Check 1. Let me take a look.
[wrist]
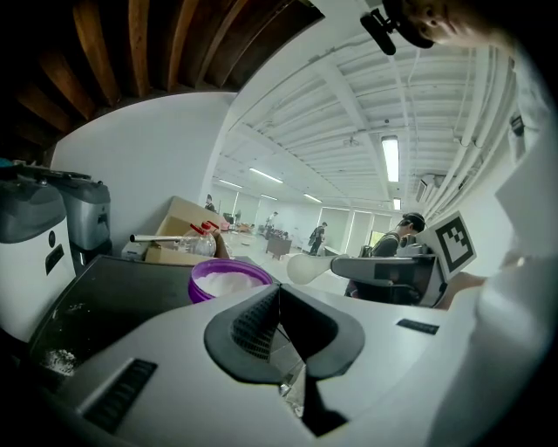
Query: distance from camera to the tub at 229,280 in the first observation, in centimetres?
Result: The camera is 28 centimetres from the tub at 229,280 in the first observation.
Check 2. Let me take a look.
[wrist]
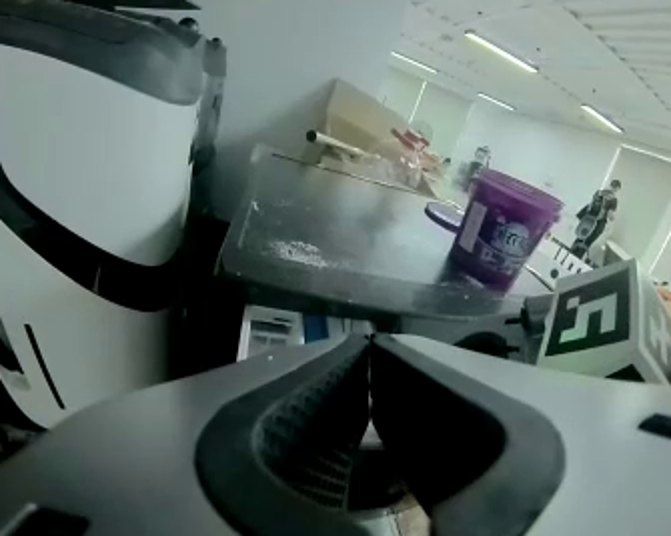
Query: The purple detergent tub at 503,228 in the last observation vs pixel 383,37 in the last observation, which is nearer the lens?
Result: The purple detergent tub at 503,228 in the last observation sits closer.
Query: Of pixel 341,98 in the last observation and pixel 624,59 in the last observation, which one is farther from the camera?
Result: pixel 624,59 in the last observation
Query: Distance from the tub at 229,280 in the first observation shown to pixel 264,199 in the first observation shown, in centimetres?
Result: roughly 460 centimetres
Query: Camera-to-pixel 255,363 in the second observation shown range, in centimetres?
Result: 10 centimetres, roughly.
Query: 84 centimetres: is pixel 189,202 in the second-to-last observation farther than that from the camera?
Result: Yep.
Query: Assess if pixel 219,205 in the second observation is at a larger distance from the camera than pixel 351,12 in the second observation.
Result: Yep.
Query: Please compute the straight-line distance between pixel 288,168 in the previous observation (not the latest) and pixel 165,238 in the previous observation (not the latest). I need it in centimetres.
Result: Somewhere around 341 centimetres.
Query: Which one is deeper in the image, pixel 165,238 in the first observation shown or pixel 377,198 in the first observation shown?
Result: Pixel 377,198 in the first observation shown, I'd say.
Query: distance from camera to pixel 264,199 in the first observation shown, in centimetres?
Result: Estimated at 478 centimetres.
